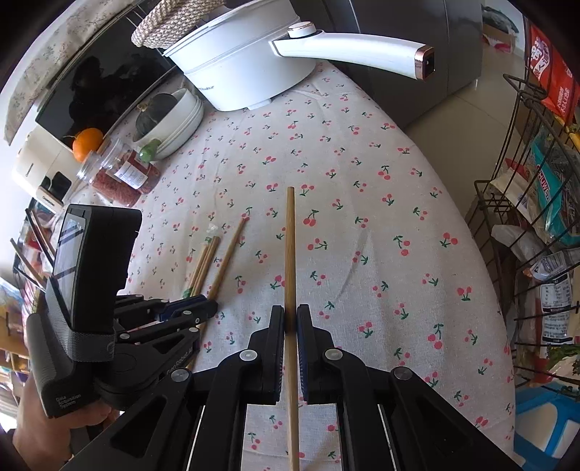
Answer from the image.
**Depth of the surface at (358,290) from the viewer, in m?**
About 0.167 m.

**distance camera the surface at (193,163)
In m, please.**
0.318 m, roughly.

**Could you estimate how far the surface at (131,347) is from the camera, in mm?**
I'd say 99 mm.

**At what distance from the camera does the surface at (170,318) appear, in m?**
Around 0.162 m.

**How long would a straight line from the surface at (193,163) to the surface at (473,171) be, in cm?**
I get 68.1 cm.

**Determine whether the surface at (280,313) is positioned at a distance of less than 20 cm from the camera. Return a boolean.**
true

